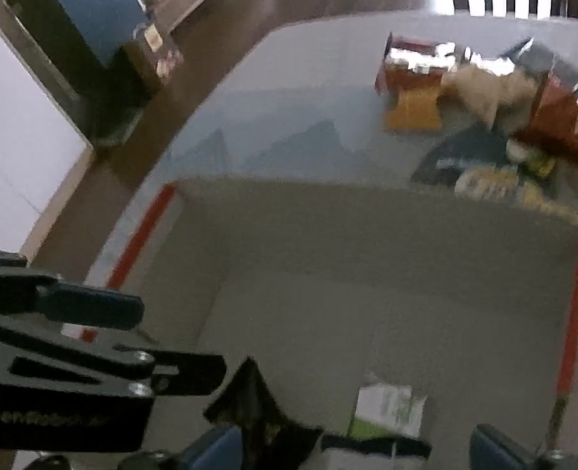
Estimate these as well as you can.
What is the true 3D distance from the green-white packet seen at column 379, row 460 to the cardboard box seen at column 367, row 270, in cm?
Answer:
roughly 13.5 cm
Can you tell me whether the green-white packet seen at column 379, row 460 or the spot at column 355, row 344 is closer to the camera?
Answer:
the green-white packet seen at column 379, row 460
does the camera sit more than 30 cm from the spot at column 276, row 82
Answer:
yes
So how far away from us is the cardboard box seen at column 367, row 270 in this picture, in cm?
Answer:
roughly 32.8 cm
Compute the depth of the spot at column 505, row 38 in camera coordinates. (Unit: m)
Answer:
roughly 0.488 m
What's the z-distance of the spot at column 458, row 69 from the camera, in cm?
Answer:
roughly 41.2 cm
